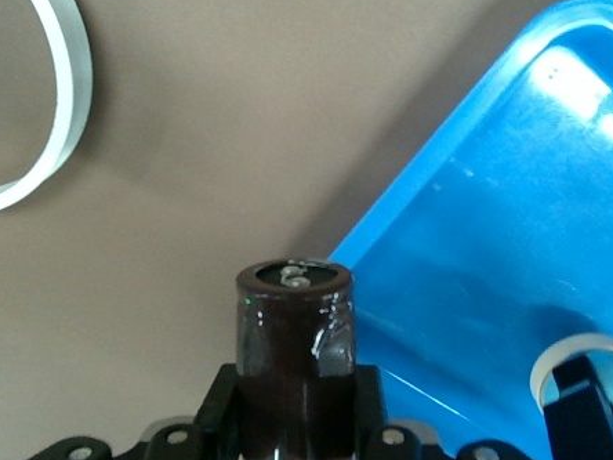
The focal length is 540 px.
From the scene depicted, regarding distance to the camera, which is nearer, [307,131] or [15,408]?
[307,131]

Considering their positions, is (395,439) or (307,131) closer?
(395,439)

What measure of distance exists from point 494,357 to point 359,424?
0.243 m

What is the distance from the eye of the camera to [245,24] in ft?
0.856

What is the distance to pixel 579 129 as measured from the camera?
10.84 inches

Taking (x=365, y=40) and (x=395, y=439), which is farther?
(x=365, y=40)

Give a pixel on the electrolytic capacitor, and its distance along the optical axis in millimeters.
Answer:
(293, 387), 126 millimeters

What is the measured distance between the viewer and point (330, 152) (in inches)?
11.36

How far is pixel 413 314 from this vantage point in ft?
1.081

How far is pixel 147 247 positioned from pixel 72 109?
0.093m

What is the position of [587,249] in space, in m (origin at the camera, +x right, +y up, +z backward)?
(0.165, -0.011, -0.306)

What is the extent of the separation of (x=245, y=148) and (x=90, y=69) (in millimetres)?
85

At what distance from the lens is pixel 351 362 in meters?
0.134

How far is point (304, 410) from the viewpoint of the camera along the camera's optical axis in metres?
0.128

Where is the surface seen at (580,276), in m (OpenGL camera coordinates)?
(0.165, -0.028, -0.315)

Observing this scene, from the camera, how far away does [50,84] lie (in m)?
0.278

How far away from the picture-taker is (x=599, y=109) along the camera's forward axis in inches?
10.65

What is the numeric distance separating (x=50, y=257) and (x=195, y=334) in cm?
9.8
